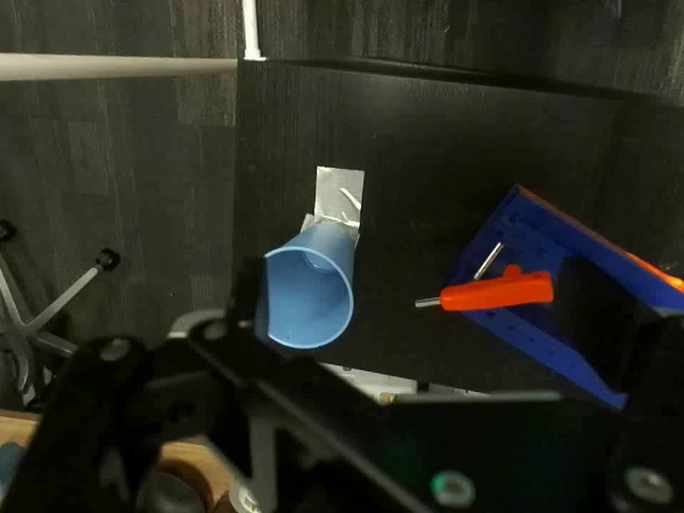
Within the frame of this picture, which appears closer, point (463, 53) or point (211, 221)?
point (463, 53)

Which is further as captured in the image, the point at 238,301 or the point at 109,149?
the point at 109,149

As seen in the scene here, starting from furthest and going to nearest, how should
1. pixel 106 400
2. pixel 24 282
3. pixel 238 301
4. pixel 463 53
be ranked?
pixel 24 282
pixel 463 53
pixel 238 301
pixel 106 400

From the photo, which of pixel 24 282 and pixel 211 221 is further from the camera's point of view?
pixel 24 282

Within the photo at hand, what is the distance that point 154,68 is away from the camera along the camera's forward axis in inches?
37.21

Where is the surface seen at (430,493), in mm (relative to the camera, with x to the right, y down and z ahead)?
(11, 30, 67)

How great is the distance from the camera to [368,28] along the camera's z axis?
1570 mm

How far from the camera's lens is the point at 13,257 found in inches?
84.41

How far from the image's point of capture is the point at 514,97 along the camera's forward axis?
50.0 cm

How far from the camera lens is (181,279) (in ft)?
6.65

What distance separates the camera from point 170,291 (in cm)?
205.5

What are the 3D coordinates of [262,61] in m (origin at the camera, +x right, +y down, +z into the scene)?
(-0.080, -0.197, 0.526)

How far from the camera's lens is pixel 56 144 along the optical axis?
1.93 meters

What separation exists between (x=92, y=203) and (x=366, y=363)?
1.73m

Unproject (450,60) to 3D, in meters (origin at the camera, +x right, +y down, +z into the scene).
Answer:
(0.319, -0.579, 1.552)

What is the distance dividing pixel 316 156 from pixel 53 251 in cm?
193.1

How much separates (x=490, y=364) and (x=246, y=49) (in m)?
1.38

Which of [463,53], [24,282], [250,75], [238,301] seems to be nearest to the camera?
[238,301]

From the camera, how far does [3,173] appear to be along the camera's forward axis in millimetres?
2009

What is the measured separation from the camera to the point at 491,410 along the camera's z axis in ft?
0.31

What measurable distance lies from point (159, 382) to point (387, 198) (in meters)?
0.46

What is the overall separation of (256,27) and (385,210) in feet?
4.27

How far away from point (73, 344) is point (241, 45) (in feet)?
4.61
